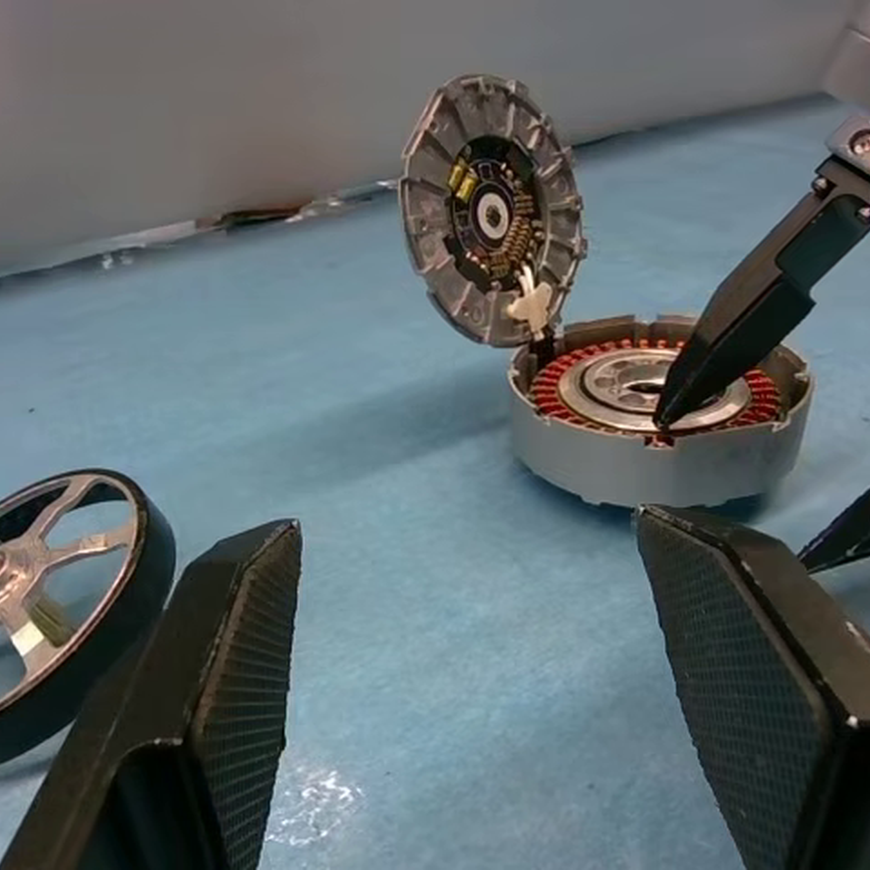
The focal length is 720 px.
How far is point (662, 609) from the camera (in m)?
0.102
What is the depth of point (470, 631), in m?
0.180
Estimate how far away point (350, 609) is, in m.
0.190
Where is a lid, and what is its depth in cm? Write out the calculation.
Position in the image: (492, 203)
Opposite edges: (463, 76), (520, 342)
Span in pixels = √((520 - 463)² + (342 - 76)²) = 272 px
Actual span ≈ 8.6 cm
Depth = focal length × actual span / span in pixels = 720 × 8.6 / 272 = 22.8 cm
